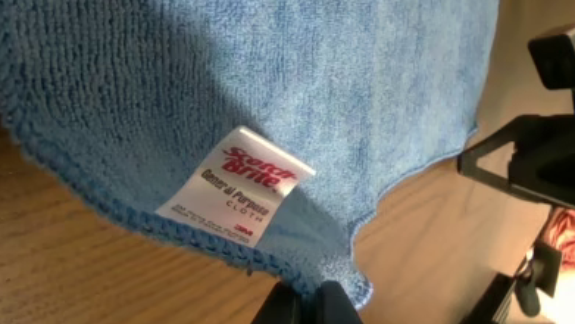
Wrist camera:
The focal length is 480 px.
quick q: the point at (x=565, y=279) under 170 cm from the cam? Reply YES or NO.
NO
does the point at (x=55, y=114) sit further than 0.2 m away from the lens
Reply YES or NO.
NO
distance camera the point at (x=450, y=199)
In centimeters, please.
35.4 cm
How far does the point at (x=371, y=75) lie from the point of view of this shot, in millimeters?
203 mm
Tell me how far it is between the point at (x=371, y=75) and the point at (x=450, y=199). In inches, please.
7.3 in
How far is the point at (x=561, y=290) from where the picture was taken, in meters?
3.331 m
